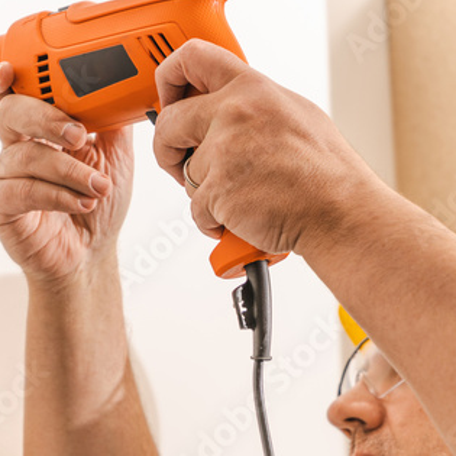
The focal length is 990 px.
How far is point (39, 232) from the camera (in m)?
0.822
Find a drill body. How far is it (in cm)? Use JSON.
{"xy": [104, 67], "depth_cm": 72.2}
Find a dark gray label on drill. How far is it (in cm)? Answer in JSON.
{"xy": [97, 70], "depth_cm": 72.4}
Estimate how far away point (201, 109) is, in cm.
66.6
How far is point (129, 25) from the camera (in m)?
0.717
